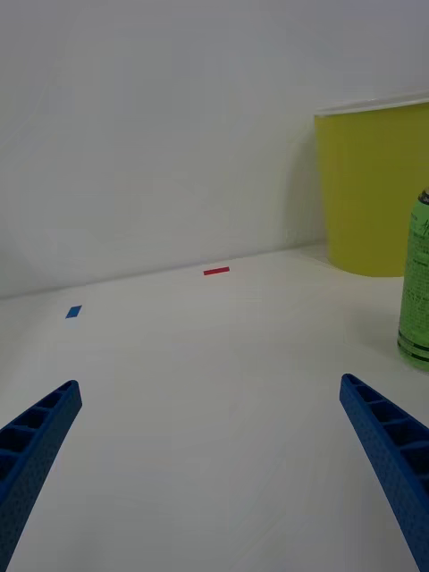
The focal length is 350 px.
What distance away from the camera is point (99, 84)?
0.508 meters

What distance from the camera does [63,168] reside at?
0.558 meters

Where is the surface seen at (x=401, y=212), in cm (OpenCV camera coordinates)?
(24.4, -9.8, 45.2)

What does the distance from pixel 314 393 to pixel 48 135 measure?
52.2 centimetres

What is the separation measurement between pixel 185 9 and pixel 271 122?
0.193 metres

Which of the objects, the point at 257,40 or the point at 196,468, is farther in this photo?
the point at 257,40

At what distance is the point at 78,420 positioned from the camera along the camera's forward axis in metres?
0.354

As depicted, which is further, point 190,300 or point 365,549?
point 190,300

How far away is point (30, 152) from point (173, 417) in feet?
1.528

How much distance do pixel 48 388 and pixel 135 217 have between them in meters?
0.314

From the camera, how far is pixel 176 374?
393 millimetres

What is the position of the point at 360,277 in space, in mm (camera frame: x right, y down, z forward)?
(218, -15, 519)

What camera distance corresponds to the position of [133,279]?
2.122ft

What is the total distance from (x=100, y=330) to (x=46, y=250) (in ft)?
0.706

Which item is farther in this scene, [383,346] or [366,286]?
[366,286]

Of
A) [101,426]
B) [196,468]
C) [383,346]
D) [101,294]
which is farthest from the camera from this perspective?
[101,294]

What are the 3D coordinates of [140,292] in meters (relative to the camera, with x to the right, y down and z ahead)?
(-0.122, 0.008, 0.592)

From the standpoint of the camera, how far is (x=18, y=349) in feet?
1.642

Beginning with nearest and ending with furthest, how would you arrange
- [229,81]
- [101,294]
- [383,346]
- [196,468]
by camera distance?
[196,468], [383,346], [229,81], [101,294]

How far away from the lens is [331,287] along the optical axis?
0.509m

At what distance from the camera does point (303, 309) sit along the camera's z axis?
0.468 metres

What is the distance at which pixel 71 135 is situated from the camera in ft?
1.758

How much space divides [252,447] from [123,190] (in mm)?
452
